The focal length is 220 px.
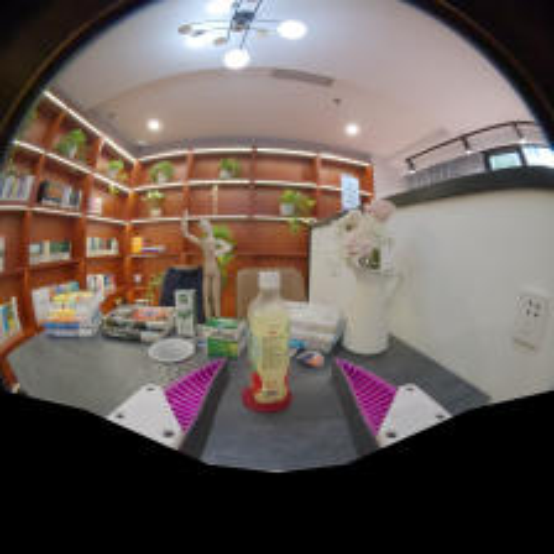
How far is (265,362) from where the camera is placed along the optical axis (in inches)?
11.03

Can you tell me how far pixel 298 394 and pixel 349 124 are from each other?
248.7 centimetres

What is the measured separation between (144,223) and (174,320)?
7.654 ft

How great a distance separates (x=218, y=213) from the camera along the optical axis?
8.011ft

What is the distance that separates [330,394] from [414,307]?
13.57 inches

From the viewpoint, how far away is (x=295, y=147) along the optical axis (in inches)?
92.91

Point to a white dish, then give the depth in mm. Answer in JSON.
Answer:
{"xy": [171, 352], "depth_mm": 330}

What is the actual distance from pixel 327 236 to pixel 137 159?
2672 millimetres

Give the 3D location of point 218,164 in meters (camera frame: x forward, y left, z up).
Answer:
(2.388, 0.748, 1.399)

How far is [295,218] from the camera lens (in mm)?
2464

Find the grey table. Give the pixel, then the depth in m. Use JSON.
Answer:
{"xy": [273, 434], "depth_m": 0.244}

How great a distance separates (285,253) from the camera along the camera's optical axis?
2.55 m

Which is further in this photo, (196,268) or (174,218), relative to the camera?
(174,218)

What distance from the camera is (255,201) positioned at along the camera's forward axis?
2500 mm

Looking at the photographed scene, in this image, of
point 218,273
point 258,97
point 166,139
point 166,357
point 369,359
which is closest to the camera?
point 166,357

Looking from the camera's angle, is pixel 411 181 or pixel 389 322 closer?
pixel 389 322

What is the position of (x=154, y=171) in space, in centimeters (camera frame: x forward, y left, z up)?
(214.4, 155.2, 130.3)

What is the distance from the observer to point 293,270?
1292mm

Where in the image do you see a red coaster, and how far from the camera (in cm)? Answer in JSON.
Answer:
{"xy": [268, 406], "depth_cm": 29.7}

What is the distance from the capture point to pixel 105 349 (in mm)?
400

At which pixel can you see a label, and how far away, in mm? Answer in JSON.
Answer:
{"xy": [270, 340], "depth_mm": 276}
